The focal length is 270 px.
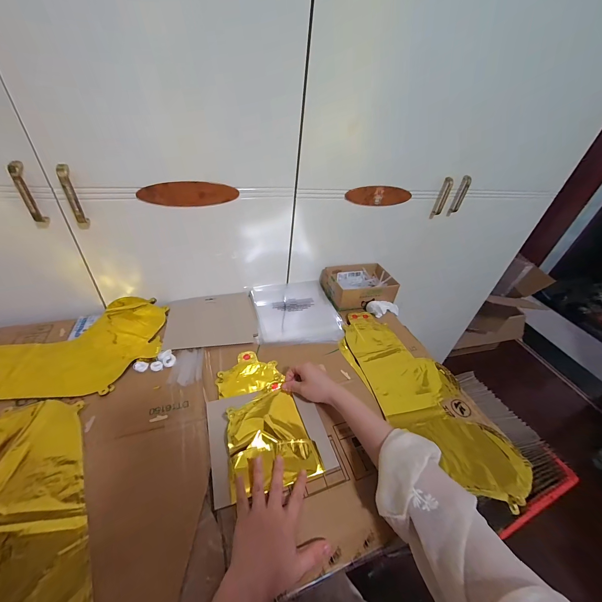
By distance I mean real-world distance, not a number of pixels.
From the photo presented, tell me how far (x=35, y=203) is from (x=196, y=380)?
437mm

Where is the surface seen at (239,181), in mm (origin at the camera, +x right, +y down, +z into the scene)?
(-154, -299, 672)

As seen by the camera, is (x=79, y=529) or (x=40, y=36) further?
(x=40, y=36)

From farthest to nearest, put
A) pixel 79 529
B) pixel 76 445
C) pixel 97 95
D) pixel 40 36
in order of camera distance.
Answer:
1. pixel 97 95
2. pixel 40 36
3. pixel 76 445
4. pixel 79 529

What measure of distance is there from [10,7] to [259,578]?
0.906 m

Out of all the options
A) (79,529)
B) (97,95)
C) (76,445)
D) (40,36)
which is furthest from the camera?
(97,95)

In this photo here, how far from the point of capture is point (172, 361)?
55.0cm

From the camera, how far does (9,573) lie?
30.9cm

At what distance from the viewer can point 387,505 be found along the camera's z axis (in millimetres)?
362

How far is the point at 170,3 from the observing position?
0.516 m

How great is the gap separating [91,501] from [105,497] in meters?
0.017

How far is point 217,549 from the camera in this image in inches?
13.70

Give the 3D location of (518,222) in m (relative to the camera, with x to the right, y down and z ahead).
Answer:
(0.767, -0.279, 0.950)

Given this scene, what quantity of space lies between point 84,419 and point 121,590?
0.244 meters

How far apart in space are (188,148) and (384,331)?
2.140 feet

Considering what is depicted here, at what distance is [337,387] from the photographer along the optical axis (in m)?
0.478

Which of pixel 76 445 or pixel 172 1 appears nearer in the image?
pixel 76 445

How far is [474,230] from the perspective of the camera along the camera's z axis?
1085 mm

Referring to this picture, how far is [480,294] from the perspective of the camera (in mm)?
1250

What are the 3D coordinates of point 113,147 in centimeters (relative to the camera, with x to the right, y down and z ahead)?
(-41.9, -34.2, 60.0)

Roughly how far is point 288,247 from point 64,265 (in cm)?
51.1

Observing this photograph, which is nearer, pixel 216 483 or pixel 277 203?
pixel 216 483

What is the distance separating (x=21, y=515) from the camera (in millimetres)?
347
